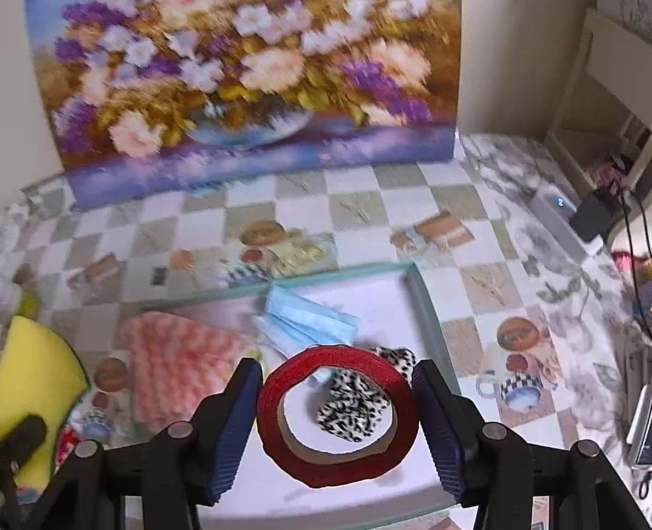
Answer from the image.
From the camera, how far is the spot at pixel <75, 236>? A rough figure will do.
17 inches
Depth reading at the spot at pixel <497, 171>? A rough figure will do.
17 inches
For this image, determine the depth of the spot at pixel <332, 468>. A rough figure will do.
4 inches
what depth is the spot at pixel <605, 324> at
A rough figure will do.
12 inches
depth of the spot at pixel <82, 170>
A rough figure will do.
16 inches
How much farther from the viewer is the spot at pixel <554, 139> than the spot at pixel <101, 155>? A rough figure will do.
4 inches
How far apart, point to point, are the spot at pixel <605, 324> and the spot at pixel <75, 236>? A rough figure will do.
30 inches
